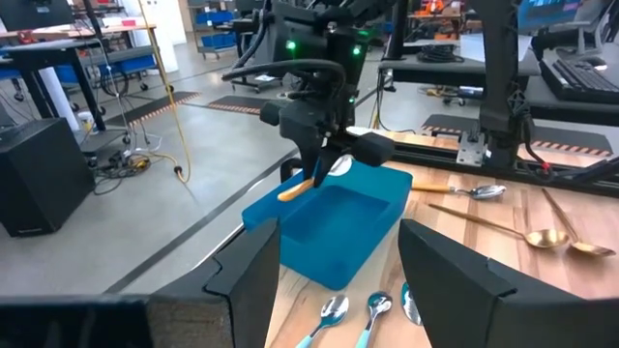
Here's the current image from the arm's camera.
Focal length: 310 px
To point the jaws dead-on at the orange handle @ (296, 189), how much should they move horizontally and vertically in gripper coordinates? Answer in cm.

3.3 cm left, then 11.0 cm down

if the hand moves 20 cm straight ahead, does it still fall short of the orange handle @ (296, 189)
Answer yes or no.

yes

